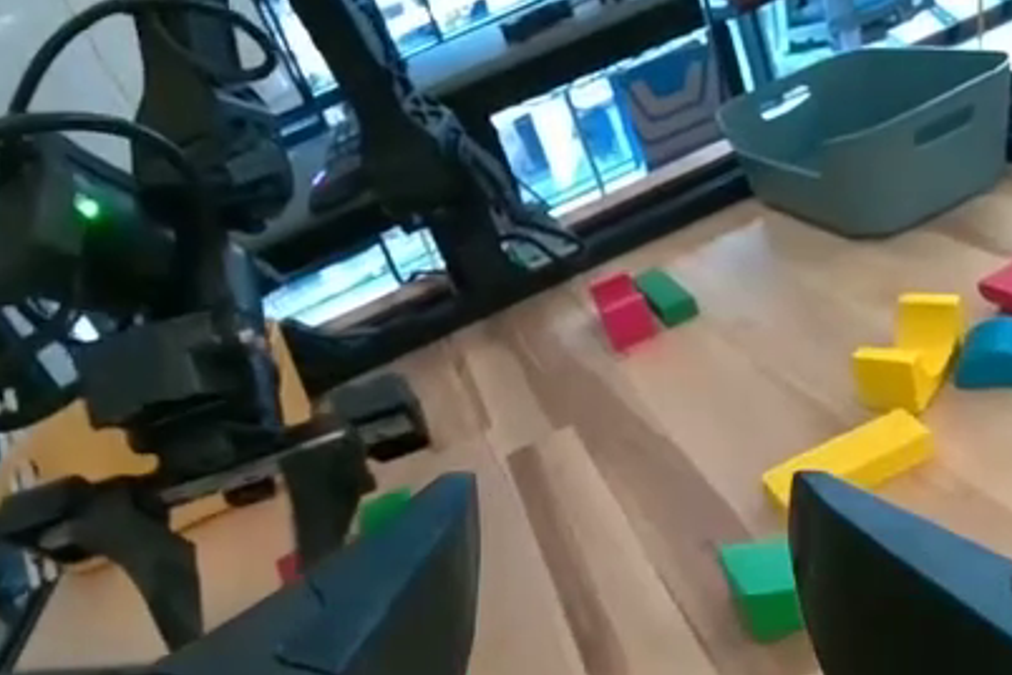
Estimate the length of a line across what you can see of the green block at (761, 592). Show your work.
True span ≈ 3.5 cm
Endpoints: (753, 543), (770, 640)
Span in the image = √((770 − 753)² + (640 − 543)²) = 98 px
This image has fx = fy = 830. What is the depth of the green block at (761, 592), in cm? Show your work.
Distance = focal length × true span ÷ span in the image = 830 × 3.5 ÷ 98 = 29.6 cm
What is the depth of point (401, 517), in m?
0.091
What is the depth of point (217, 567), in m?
0.495
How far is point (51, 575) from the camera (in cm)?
56.1
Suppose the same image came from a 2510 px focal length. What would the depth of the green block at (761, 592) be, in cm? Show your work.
Distance = focal length × true span ÷ span in the image = 2510 × 3.5 ÷ 98 = 89.6 cm
